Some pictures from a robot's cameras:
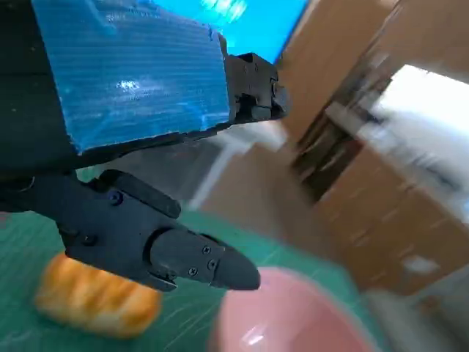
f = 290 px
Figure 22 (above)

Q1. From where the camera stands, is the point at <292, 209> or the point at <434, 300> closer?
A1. the point at <434, 300>

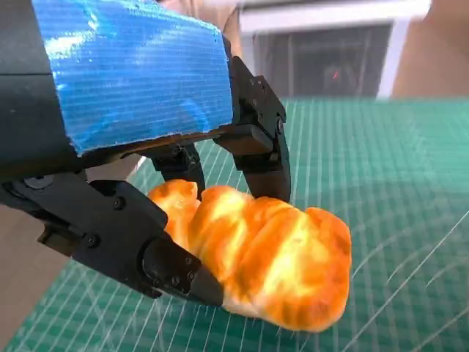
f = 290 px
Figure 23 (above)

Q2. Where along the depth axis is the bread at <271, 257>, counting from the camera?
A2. It's 0.12 metres away.

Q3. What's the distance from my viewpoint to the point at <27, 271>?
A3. Close to 0.20 metres.

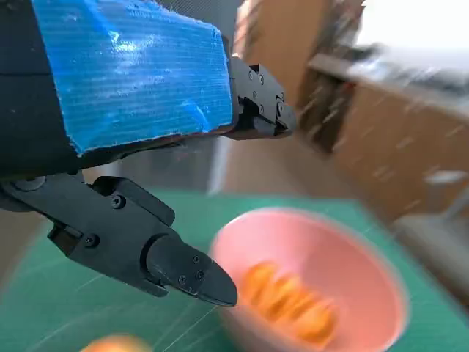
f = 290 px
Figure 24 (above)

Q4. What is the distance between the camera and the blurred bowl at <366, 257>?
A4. Somewhere near 0.33 metres.

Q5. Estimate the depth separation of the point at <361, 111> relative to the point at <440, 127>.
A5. Just about 0.62 metres.

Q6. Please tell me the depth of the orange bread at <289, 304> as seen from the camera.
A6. Looks like 0.28 metres.

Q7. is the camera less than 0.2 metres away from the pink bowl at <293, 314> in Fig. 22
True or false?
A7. False

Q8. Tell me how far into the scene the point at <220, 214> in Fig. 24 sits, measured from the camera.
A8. The point at <220, 214> in Fig. 24 sits about 0.50 metres away.

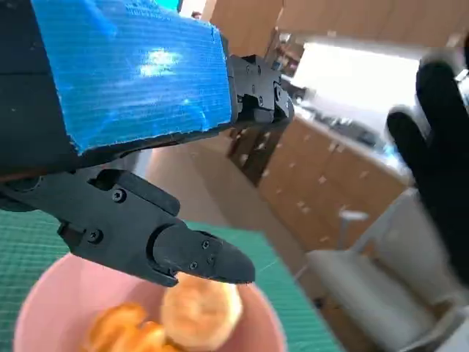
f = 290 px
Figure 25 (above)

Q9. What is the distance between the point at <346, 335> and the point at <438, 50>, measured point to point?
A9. Somewhere around 1.65 metres.

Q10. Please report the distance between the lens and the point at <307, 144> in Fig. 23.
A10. Close to 0.28 metres.

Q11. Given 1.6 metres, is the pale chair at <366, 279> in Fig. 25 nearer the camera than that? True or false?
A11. True

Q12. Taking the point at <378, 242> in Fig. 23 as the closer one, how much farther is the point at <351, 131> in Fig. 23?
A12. The point at <351, 131> in Fig. 23 sits 0.10 metres further back.

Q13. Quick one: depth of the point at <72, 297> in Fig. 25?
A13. Its depth is about 0.23 metres.

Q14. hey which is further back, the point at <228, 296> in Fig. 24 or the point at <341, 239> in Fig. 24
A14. It's the point at <341, 239> in Fig. 24.

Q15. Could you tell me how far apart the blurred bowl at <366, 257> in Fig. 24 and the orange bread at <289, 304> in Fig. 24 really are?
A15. Approximately 0.12 metres.

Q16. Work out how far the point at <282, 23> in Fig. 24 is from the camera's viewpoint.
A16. I'd estimate 3.11 metres.

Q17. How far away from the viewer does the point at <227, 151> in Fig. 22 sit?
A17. Its depth is about 1.35 metres.

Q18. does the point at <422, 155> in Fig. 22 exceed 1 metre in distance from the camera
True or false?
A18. True

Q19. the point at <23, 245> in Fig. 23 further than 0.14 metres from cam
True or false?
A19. True

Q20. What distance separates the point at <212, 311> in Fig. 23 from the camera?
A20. It's roughly 0.17 metres from the lens.

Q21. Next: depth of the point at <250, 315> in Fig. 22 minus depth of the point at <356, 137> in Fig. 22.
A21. Approximately -2.15 metres.

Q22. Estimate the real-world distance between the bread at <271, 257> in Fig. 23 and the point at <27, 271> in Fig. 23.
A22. I get 0.19 metres.

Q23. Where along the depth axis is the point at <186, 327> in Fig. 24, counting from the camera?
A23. I'd estimate 0.31 metres.

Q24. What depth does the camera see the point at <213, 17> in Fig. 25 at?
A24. Approximately 3.21 metres.

